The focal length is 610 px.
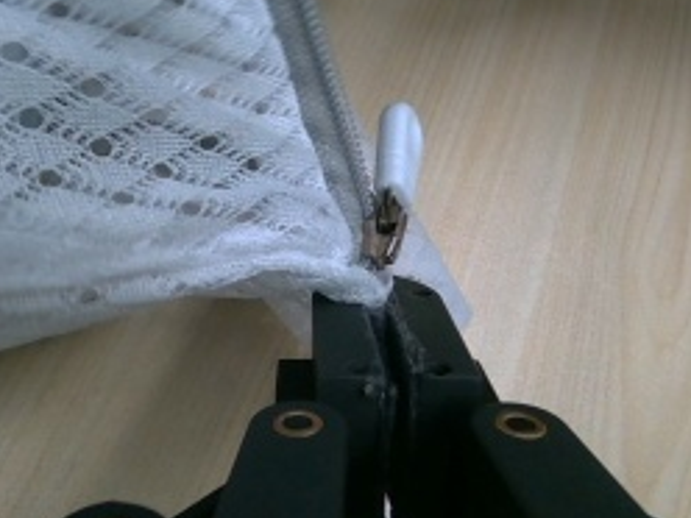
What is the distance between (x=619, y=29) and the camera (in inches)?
7.52

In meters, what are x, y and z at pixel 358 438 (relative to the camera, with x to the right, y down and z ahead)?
(0.002, 0.022, 0.073)

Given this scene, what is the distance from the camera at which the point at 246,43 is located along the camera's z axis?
118 millimetres

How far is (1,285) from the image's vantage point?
3.44 inches

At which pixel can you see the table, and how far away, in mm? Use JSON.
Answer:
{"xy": [675, 207], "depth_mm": 173}

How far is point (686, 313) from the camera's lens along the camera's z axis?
0.529 ft

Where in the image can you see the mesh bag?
[6, 165]

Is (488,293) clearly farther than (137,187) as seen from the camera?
Yes

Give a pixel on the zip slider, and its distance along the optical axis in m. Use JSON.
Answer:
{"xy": [383, 226], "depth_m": 0.099}

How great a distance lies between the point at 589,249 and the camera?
0.158 metres

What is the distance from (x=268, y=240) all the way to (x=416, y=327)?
3.0 centimetres

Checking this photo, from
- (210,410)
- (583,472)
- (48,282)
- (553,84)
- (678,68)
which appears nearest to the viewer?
(583,472)

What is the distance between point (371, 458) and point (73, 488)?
6.0 centimetres

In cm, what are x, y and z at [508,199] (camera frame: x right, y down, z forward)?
(4.1, -1.5, 15.5)

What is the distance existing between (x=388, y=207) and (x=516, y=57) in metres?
0.098

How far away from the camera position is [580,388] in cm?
14.3

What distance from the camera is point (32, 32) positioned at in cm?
10.2

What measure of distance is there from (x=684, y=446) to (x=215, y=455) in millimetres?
112

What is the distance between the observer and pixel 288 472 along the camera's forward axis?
5.9 centimetres

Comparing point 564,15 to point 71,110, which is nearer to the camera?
point 71,110
